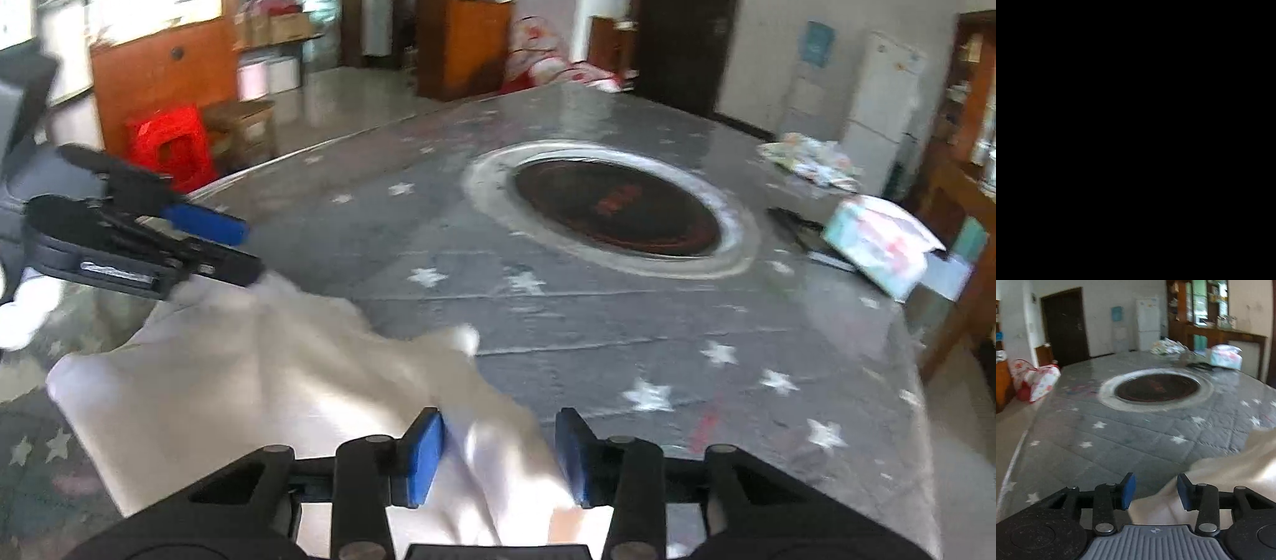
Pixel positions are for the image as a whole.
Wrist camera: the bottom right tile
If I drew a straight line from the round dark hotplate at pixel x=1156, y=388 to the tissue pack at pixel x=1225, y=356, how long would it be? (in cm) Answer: 31.0
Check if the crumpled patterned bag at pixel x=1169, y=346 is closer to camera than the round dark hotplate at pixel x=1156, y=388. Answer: Nope.
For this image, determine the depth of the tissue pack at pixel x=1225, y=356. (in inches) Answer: 21.5
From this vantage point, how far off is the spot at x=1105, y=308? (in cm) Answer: 360.5
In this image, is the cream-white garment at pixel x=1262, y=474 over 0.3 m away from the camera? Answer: Nope.
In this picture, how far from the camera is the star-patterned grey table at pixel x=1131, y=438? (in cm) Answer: 28.1
